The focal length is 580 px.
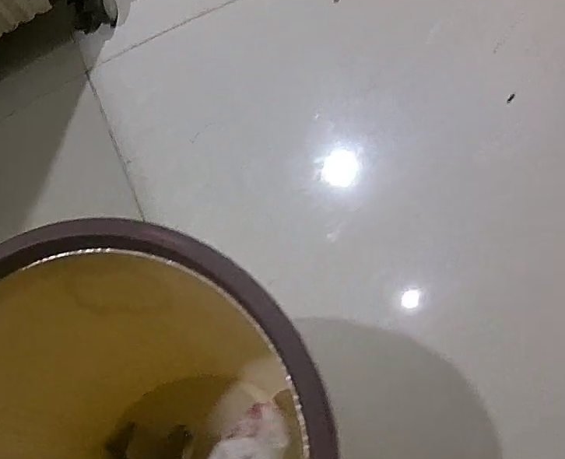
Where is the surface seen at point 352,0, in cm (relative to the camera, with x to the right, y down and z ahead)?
(9.2, -27.9, 66.3)

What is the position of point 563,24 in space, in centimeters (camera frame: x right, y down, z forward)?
(34.4, -25.8, 61.4)

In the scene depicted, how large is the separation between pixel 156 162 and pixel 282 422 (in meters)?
0.308

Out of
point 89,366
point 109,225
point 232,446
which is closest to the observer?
point 109,225

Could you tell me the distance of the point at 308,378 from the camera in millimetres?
230

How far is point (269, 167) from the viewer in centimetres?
57.8

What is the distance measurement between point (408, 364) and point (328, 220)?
0.501ft

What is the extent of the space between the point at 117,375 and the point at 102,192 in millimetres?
253

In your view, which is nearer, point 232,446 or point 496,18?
point 232,446

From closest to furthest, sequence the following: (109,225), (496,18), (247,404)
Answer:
(109,225) → (247,404) → (496,18)

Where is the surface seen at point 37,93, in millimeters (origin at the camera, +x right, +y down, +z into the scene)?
(-299, -182, 675)

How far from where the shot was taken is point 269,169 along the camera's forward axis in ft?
1.894

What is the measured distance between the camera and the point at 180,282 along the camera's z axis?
0.926ft

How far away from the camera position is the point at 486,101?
57.9cm

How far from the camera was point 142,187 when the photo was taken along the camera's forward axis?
1.936 feet

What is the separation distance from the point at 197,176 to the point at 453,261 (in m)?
0.264

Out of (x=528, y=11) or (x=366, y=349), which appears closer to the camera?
(x=366, y=349)

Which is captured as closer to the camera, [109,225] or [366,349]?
[109,225]

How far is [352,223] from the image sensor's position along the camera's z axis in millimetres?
540

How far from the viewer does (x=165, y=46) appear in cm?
67.3

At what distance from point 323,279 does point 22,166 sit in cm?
37.4

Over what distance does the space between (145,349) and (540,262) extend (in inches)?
14.11

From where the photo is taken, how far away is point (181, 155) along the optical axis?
599 mm
